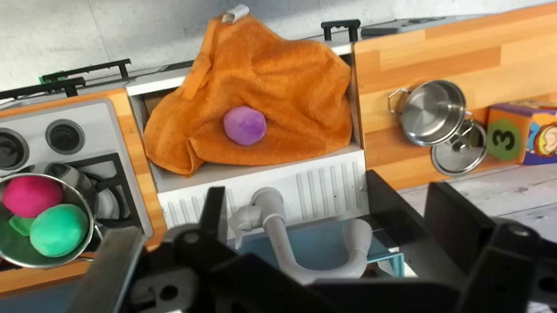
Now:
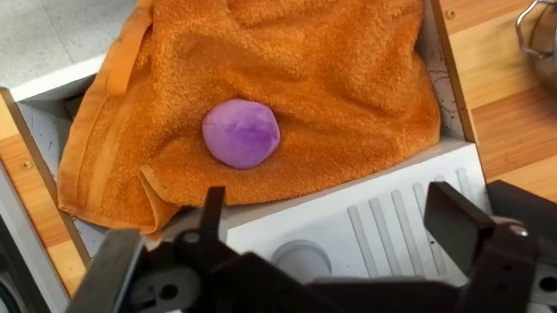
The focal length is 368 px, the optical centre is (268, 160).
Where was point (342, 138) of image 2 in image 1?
[299, 137]
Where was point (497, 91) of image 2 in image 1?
[377, 126]
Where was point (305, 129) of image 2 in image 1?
[280, 128]
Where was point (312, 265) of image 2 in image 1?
[274, 201]
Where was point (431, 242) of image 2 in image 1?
[335, 196]
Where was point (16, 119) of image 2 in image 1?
[128, 105]
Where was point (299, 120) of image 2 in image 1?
[277, 124]
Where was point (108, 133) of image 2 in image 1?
[172, 116]
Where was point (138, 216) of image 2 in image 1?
[180, 163]
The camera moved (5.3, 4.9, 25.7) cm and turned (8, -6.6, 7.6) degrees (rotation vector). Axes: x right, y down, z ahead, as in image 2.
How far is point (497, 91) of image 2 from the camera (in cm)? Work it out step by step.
In image 1: (377, 126)
Lens distortion: small
Without the rotation = (377, 126) rotated by (-8, 6.6, -7.6) degrees = (422, 160)
Disparity in x = 422 − 497 = -75 px
Pixels from centre = 422 − 268 = 154 px
Depth = (focal length × move right − pixels from centre × move ahead) ÷ disparity = (368 × 5.3 − 154 × 25.7) ÷ (-75) = (1950.4 − 3957.8) ÷ (-75) = -2007.4 ÷ (-75) = 26.8 cm
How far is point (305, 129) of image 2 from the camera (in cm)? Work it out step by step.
In image 1: (280, 128)
Lens distortion: small
Without the rotation = (280, 128) rotated by (-8, 6.6, -7.6) degrees = (322, 175)
Disparity in y = 175 − 129 = 46 px
Pixels from centre = 175 − 160 = 15 px
Depth = (focal length × move down − pixels from centre × move ahead) ÷ disparity = (368 × 4.9 − 15 × 25.7) ÷ 46 = (1803.2 − 385.5) ÷ 46 = 1417.7 ÷ 46 = 30.8 cm
